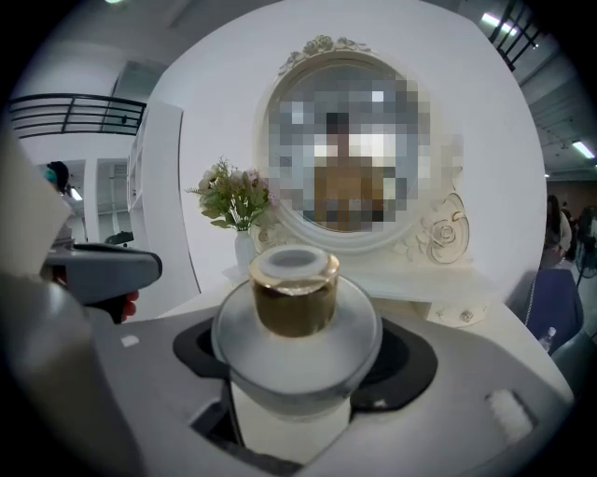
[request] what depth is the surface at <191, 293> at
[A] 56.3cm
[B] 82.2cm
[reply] B
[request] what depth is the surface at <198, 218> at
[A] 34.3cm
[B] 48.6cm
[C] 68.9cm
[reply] C
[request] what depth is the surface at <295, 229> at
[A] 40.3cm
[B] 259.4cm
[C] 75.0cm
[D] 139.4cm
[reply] A
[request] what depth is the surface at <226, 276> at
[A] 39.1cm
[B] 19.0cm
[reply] A
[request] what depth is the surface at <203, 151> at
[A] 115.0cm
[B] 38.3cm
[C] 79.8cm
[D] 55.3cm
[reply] D
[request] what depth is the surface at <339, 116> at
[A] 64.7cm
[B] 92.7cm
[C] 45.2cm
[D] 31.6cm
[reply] D
